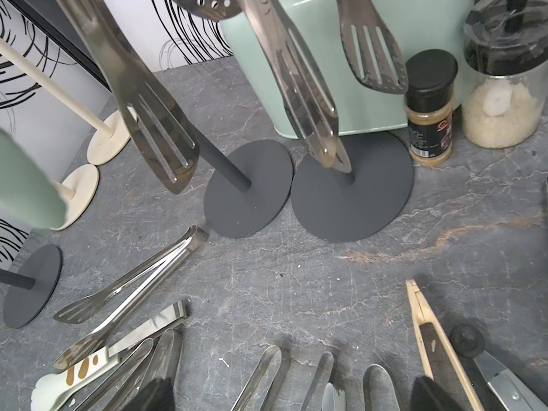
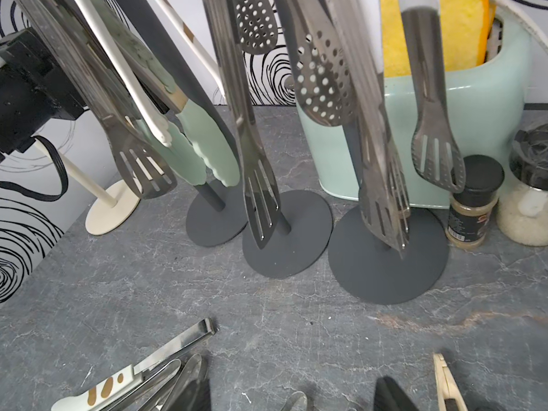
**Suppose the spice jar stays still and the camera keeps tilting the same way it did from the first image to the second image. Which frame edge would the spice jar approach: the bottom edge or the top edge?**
The bottom edge.

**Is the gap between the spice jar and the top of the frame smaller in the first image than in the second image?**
Yes.

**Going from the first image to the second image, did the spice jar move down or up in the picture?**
Down.

